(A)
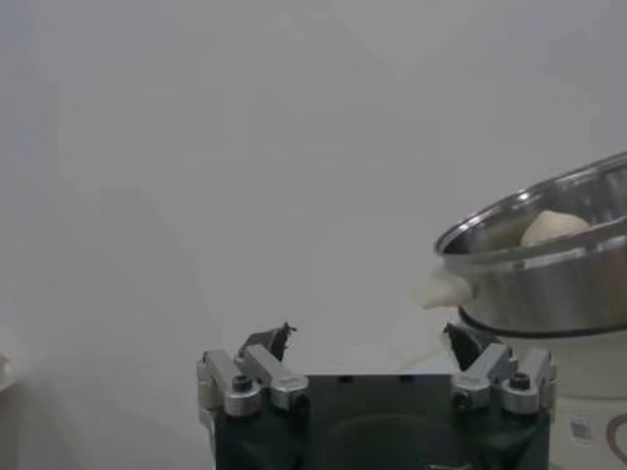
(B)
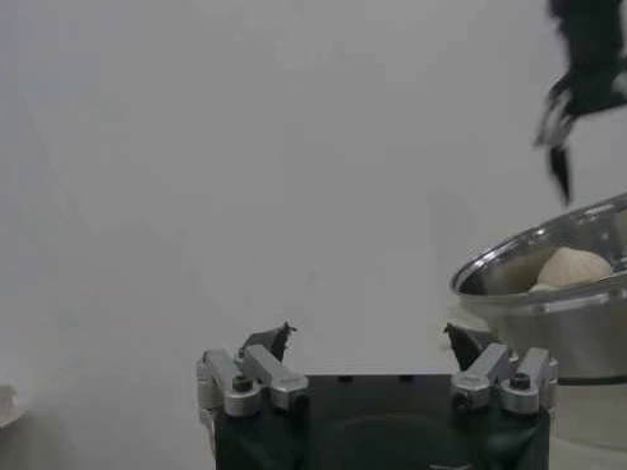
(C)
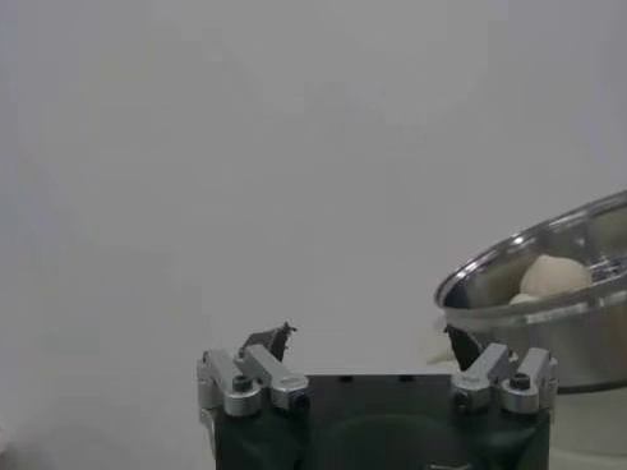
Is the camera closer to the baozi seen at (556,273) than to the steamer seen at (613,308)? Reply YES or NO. NO.
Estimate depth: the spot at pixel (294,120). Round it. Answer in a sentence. From the lens, the spot at pixel (294,120) is about 66cm away.
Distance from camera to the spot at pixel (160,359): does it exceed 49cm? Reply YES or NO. YES.
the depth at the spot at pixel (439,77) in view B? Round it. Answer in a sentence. The spot at pixel (439,77) in view B has a depth from the camera of 66cm.
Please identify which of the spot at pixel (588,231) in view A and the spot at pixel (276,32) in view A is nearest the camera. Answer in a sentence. Measured from the camera, the closer of the spot at pixel (588,231) in view A and the spot at pixel (276,32) in view A is the spot at pixel (588,231) in view A.
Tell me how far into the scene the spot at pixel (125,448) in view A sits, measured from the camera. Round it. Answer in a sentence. The distance between the lens and the spot at pixel (125,448) in view A is 69cm.
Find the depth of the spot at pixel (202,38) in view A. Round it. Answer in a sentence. The spot at pixel (202,38) in view A is at a depth of 63cm.
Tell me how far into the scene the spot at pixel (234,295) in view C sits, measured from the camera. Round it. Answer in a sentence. The spot at pixel (234,295) in view C sits 65cm from the camera.
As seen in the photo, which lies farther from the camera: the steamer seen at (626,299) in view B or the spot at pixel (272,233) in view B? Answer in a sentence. Of the steamer seen at (626,299) in view B and the spot at pixel (272,233) in view B, the one with the larger depth is the spot at pixel (272,233) in view B.
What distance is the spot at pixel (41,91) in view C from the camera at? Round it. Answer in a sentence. Measured from the camera, the spot at pixel (41,91) in view C is 63cm away.
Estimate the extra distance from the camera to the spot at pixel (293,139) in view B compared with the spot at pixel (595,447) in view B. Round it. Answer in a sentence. The distance from the camera to the spot at pixel (293,139) in view B minus the distance to the spot at pixel (595,447) in view B comes out to 36cm.
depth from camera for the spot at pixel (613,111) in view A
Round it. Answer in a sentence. The camera sees the spot at pixel (613,111) in view A at a depth of 66cm.
